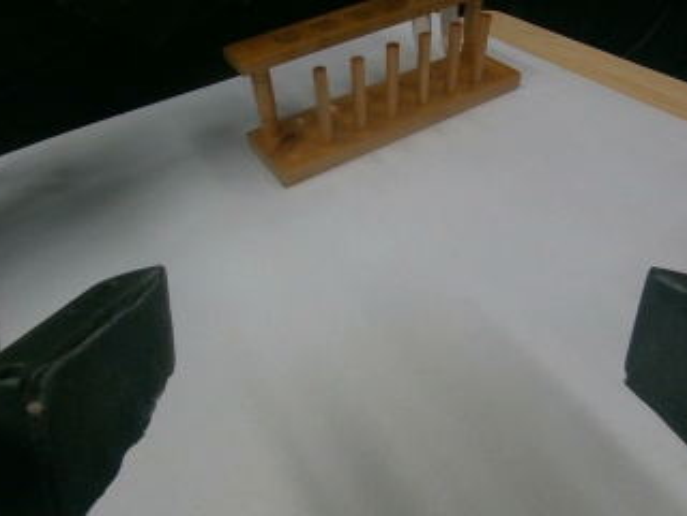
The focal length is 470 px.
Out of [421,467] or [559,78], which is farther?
[559,78]

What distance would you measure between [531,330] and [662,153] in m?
0.200

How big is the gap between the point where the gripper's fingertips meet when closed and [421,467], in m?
0.131

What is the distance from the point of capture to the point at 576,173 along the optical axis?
334mm

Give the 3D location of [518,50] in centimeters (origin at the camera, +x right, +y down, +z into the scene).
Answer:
(17.8, -21.2, 47.1)

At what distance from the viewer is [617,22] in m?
1.271

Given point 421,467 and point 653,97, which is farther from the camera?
point 653,97

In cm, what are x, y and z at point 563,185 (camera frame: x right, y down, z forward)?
(15.5, -5.1, 32.6)

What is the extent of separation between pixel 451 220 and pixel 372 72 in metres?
0.219

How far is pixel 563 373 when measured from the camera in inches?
9.10

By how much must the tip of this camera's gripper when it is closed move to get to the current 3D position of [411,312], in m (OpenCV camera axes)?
(0.028, 0.025, 0.152)

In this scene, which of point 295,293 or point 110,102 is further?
point 110,102

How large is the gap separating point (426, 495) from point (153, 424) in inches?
5.28

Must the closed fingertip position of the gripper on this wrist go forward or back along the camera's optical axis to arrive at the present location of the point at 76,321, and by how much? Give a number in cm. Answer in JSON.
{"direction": "back", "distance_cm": 4.3}

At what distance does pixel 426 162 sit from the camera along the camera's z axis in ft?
1.171

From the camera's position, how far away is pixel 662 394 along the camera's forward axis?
0.080 metres

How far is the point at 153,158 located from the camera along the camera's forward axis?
0.392m

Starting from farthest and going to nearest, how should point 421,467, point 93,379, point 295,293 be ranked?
1. point 295,293
2. point 421,467
3. point 93,379

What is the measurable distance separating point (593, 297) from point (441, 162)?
150mm

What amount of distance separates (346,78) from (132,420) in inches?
16.93

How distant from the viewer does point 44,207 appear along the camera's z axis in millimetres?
357

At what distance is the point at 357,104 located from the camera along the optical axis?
13.76 inches

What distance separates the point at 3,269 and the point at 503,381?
32.2 cm

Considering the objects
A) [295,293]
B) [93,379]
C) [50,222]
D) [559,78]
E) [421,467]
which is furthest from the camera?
[559,78]

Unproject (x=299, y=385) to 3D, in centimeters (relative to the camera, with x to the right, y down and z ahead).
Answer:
(-2.2, 6.5, 23.9)

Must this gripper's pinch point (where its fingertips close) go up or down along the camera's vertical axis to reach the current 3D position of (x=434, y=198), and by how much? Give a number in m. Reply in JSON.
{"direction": "up", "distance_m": 0.048}

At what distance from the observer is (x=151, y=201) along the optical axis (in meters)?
0.353
